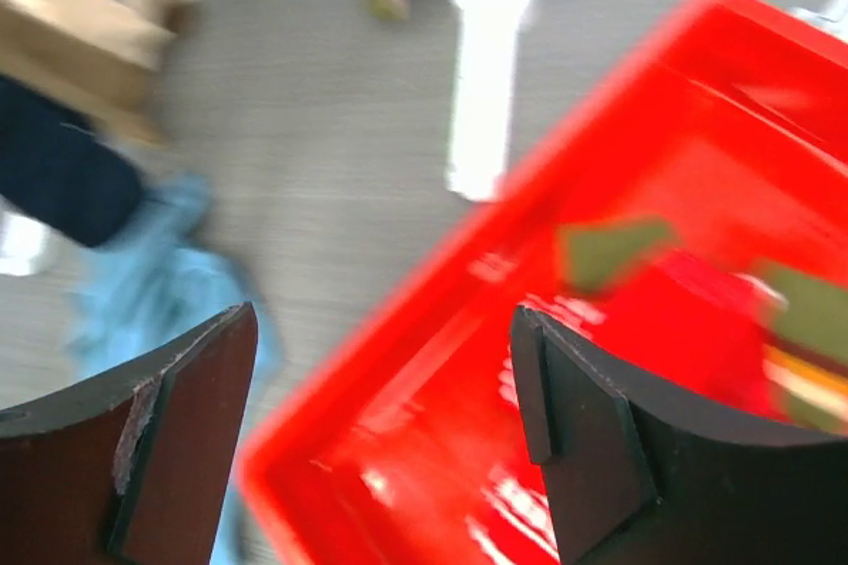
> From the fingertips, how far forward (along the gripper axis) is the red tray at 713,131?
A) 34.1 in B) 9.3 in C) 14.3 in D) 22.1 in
B) 9.3 in
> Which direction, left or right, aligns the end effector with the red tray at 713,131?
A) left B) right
B) right
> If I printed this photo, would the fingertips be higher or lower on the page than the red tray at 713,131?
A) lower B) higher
A) lower
